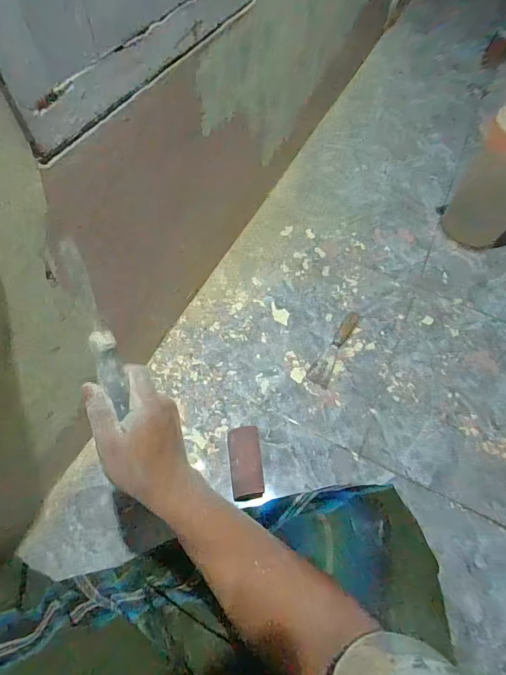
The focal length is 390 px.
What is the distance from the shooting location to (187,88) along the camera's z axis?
490mm

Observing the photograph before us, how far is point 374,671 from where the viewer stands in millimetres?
285

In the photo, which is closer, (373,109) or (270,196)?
(270,196)

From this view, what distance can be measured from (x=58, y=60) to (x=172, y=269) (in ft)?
1.338

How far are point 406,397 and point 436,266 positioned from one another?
0.329 metres

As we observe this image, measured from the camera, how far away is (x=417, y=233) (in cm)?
90.5

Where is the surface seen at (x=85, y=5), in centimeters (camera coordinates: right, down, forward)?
(-13.6, -27.0, 31.2)

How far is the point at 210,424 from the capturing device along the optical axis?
2.149ft

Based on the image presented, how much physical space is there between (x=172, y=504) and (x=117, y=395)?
0.356 feet

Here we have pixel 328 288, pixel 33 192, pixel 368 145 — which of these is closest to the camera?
pixel 33 192

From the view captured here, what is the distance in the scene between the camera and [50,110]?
32.4 centimetres

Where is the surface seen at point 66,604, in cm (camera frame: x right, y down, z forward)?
(-22.9, 32.8, 47.8)

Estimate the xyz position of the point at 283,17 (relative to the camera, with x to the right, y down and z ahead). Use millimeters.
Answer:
(49, -519, 621)

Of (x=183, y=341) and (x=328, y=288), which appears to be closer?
(x=183, y=341)

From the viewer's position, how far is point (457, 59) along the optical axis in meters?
1.092

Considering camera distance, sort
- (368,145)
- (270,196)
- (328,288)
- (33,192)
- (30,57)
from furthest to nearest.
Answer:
(368,145)
(270,196)
(328,288)
(33,192)
(30,57)

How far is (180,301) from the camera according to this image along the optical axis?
29.68 inches

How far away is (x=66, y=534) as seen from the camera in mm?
563

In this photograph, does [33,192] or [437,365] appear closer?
[33,192]

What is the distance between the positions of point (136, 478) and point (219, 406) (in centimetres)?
34.1

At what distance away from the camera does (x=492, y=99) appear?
1.073 meters

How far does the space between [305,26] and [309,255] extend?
0.414 m

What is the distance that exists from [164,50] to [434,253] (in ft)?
2.223
